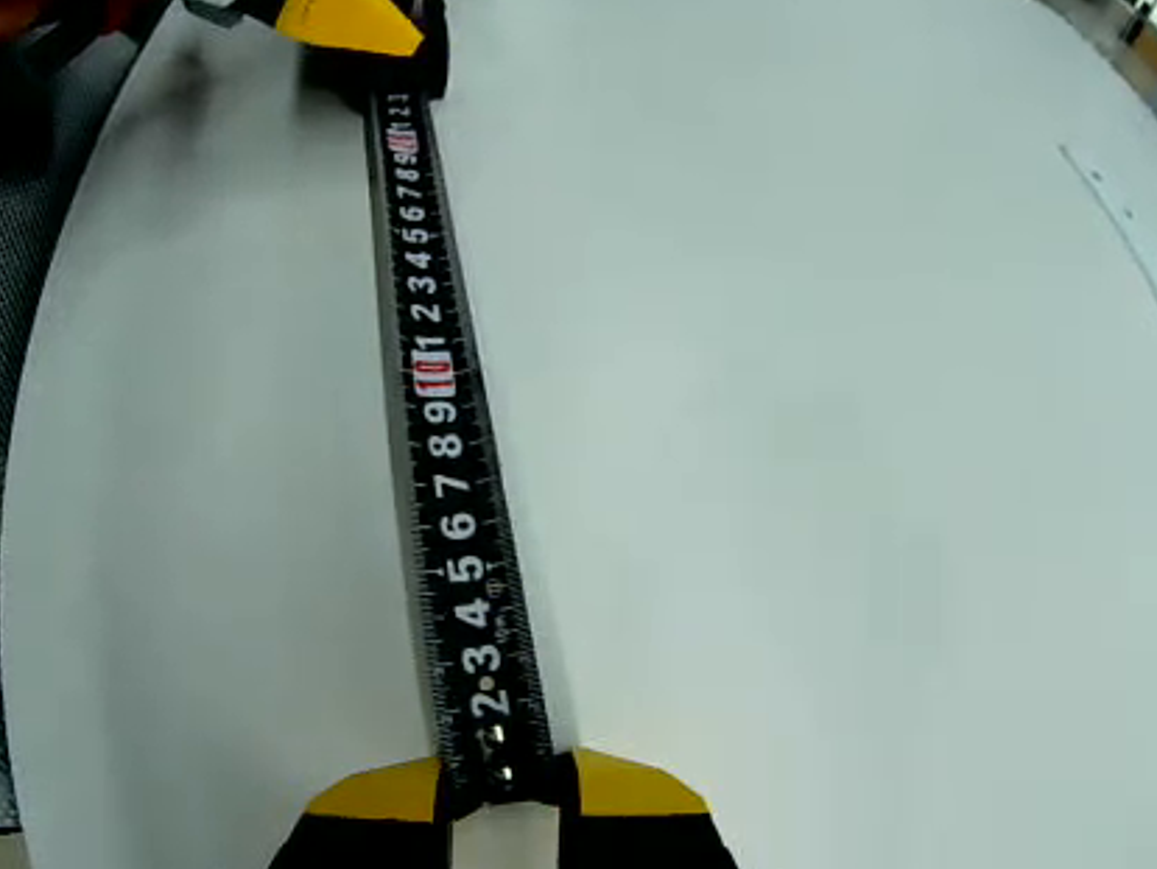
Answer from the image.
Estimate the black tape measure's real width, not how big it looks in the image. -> 2.2 centimeters
